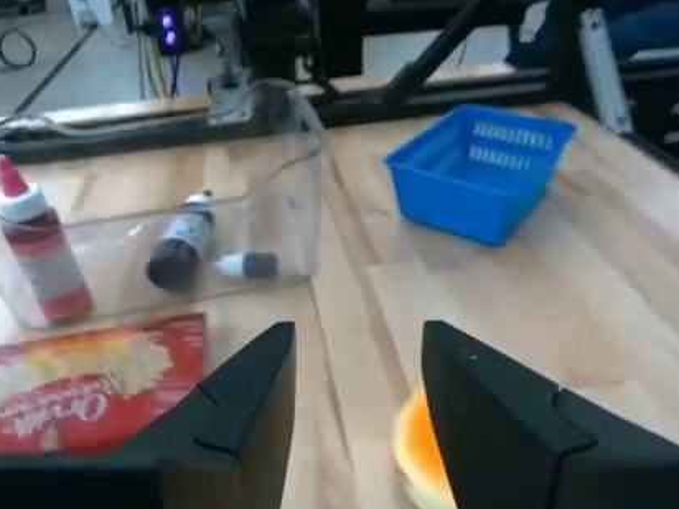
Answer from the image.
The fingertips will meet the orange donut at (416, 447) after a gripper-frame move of four centimetres to the right, twelve centimetres down and eleven centimetres forward.
